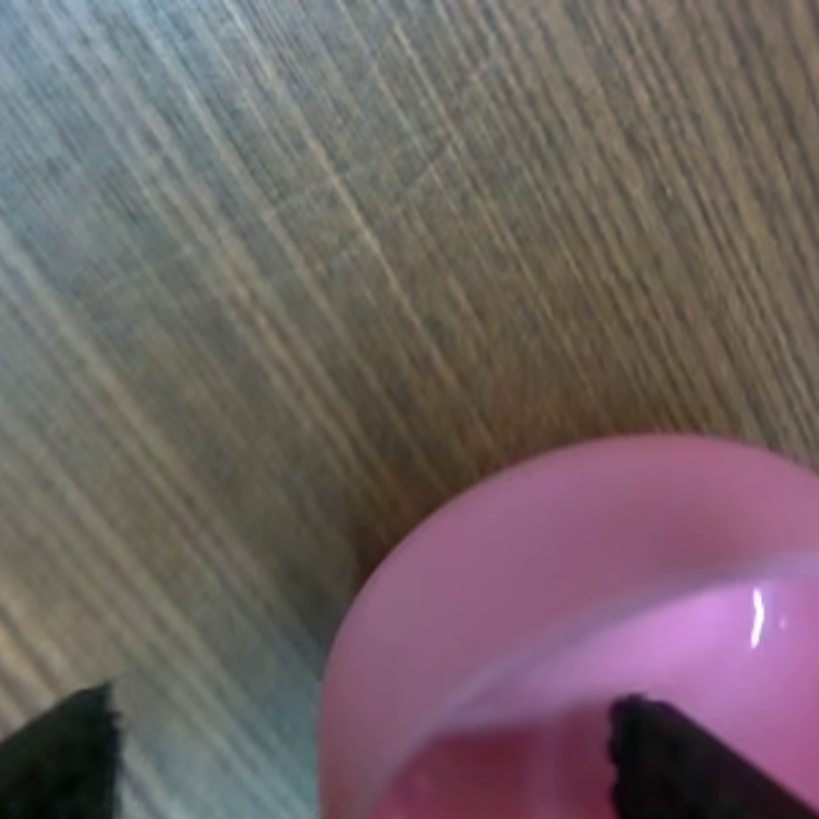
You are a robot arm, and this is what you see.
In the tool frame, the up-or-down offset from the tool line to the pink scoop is 1.4 inches up.
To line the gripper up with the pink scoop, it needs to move 0.9 inches to the right.
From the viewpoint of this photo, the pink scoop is 2.5 inches away.
